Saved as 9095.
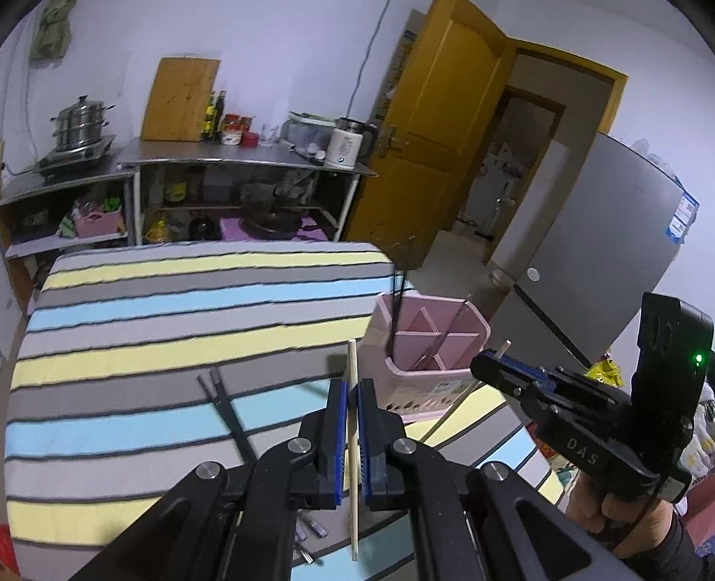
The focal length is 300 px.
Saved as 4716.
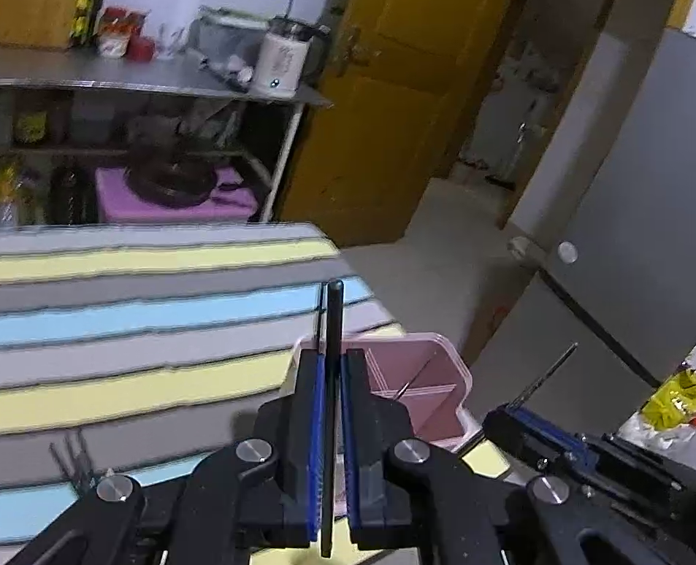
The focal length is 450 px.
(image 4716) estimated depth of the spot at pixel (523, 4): 280 cm
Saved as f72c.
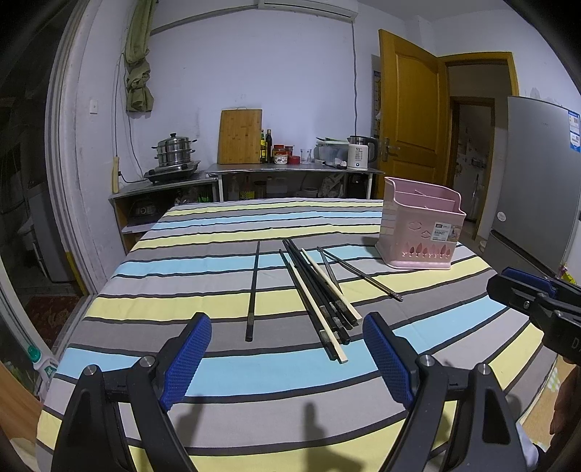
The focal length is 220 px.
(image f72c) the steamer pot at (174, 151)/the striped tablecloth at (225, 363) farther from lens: the steamer pot
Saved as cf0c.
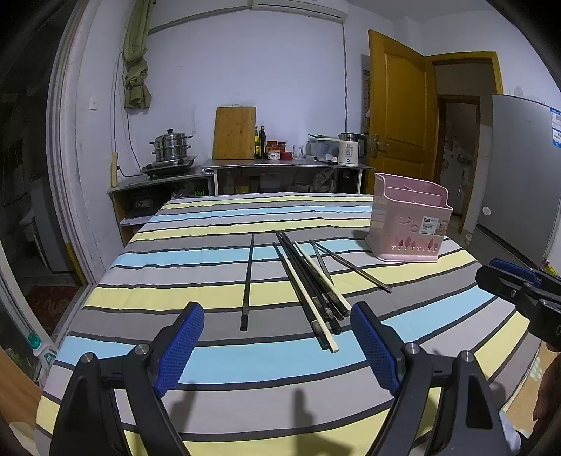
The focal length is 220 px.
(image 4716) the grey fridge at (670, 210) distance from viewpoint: 87 cm
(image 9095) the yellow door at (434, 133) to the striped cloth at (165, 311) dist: 168 cm
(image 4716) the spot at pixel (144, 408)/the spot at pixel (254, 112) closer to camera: the spot at pixel (144, 408)
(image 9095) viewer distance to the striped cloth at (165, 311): 38 cm
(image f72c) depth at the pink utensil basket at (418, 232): 32 cm
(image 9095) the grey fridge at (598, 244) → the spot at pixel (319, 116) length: 141 cm
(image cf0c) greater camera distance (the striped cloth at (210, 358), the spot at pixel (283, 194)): the spot at pixel (283, 194)
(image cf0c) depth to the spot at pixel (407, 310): 24 cm
